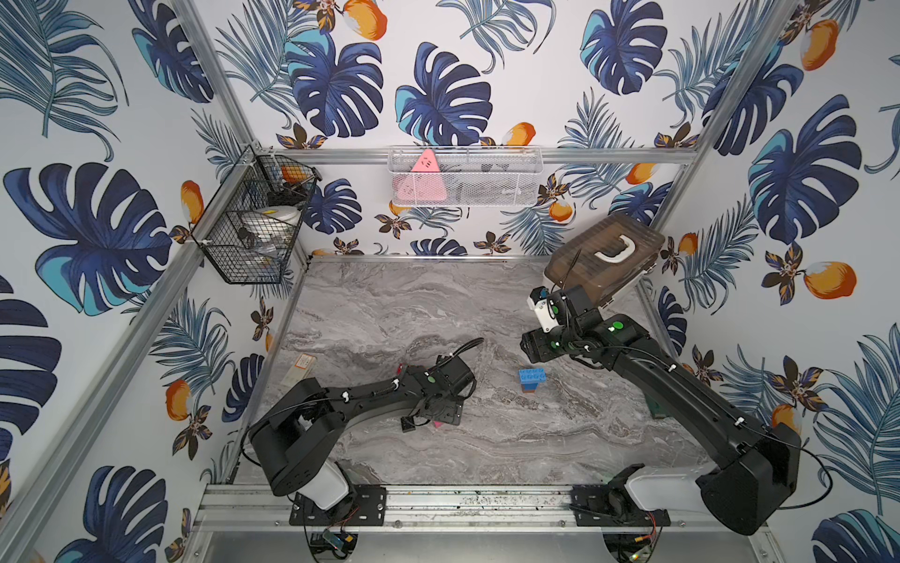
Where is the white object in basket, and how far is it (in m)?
(273, 227), 0.825 m
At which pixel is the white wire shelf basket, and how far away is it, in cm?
(464, 175), 103.8 cm
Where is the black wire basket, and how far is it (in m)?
(249, 233), 0.838 m
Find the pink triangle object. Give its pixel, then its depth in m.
(425, 180), 0.938 m
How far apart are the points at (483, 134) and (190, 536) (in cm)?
114.4
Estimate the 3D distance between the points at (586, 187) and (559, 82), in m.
0.327
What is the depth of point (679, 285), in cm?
104.2
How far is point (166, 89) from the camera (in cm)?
68.0
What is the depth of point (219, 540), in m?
0.728
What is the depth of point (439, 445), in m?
0.847
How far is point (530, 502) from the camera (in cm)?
77.2
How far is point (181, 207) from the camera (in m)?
0.715
